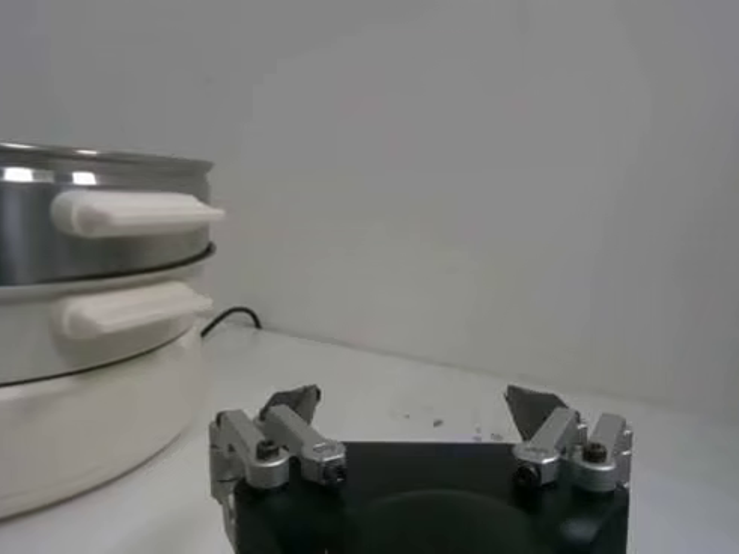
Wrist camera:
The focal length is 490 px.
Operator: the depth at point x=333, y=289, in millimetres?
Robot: About 650 millimetres from the camera.
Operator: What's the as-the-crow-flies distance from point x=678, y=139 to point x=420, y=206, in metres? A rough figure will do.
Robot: It comes to 0.28 metres.
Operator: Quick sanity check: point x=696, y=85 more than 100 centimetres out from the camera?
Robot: no
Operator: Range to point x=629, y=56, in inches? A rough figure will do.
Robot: The camera is 19 inches from point x=629, y=56.
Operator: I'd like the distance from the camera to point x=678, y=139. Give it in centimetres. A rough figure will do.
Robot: Maybe 49 centimetres.
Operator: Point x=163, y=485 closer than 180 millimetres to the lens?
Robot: no
